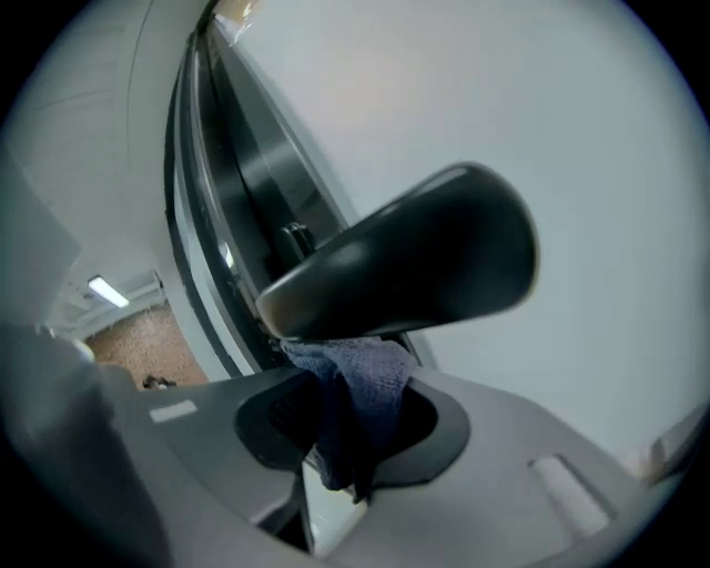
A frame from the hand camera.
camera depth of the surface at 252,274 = 123 millimeters
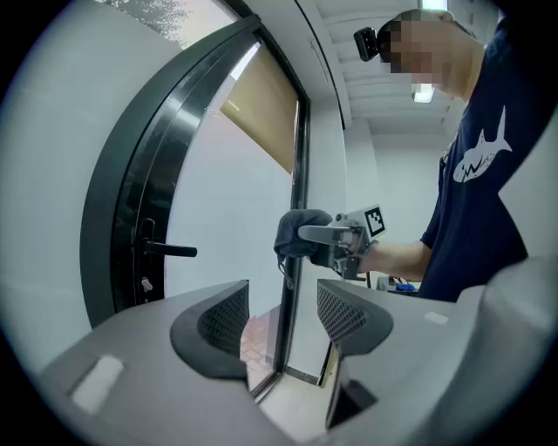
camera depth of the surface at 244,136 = 490 millimeters
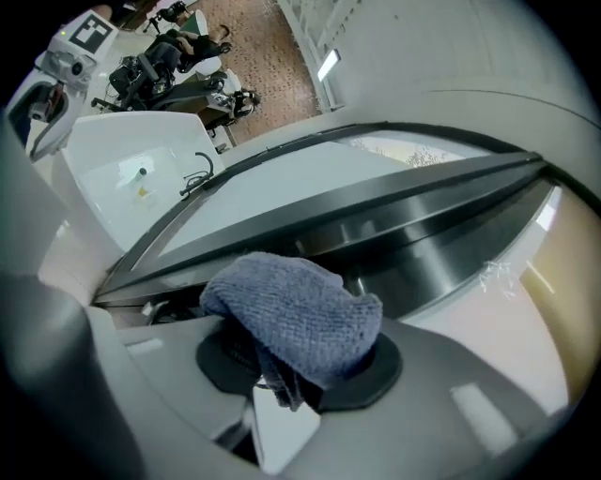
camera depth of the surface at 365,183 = 205 millimeters
